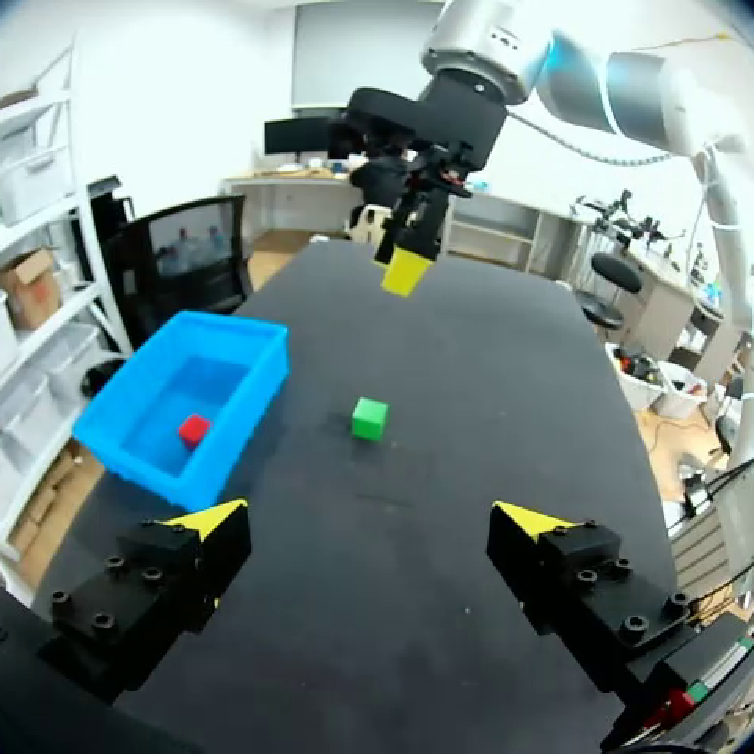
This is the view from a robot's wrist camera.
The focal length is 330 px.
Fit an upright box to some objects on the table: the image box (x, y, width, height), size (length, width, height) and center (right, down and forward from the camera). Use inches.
- green cube: [350, 397, 38, 44], [1.3, 1.2, 1.2], [-0.3, 1.9, 13.9] in

